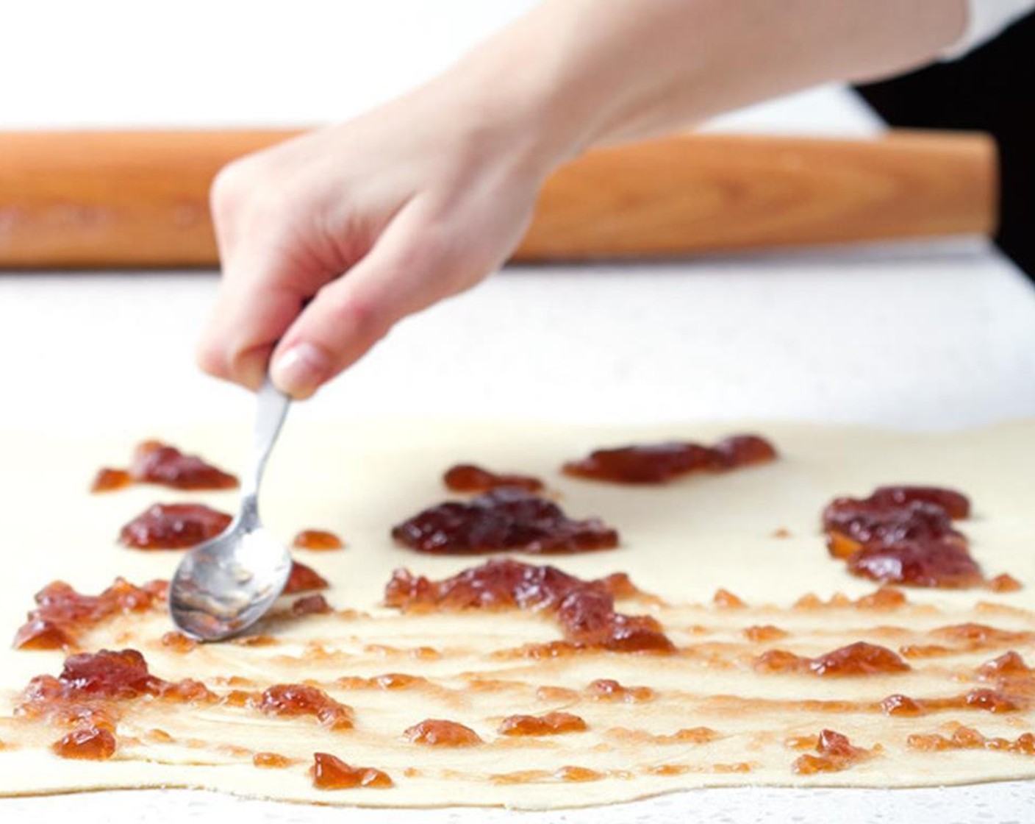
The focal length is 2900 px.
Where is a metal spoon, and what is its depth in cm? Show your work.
Position in the image: (237, 552)
Edges: (208, 638), (283, 394)
Size in the image = √((283 − 208)² + (638 − 394)²) = 255 px
Actual size ≈ 7.1 cm
Depth = focal length × actual size / size in the image = 2900 × 7.1 / 255 = 80.7 cm
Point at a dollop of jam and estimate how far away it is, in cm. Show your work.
Position in the image: (538, 595)
Edges: (393, 574), (672, 644)
Size in the image = √((672 − 393)² + (644 − 574)²) = 288 px
Actual size ≈ 8.0 cm
Depth = focal length × actual size / size in the image = 2900 × 8.0 / 288 = 80.6 cm
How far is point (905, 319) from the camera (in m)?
1.133
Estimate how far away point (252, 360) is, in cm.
86.7
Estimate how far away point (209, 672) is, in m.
0.761
